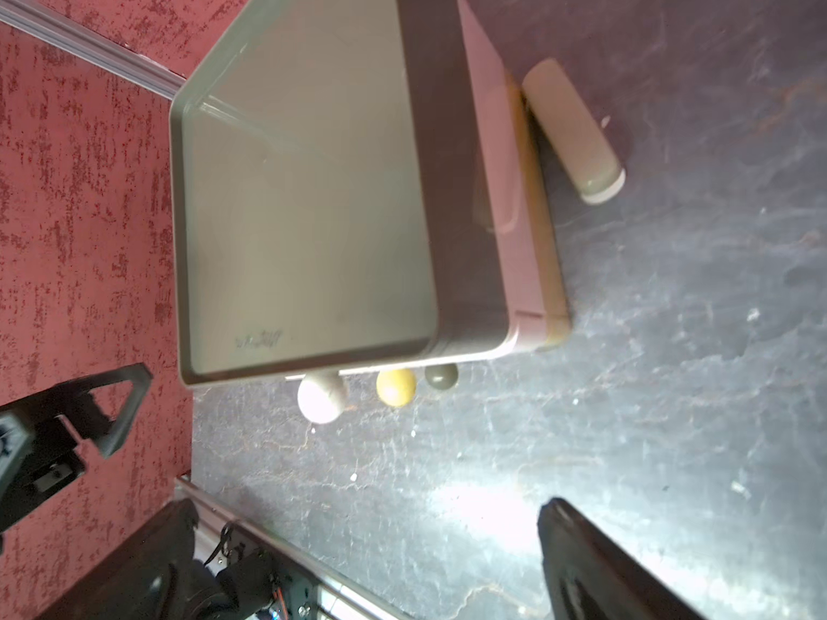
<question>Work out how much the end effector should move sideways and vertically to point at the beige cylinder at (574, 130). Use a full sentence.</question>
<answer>Aligning the claw with the beige cylinder at (574, 130) in the end effector's frame takes 14.8 cm right and 8.3 cm up.</answer>
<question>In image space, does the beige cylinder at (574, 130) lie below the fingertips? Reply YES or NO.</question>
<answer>NO.</answer>
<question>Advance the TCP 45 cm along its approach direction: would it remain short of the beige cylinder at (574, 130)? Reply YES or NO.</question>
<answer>NO</answer>
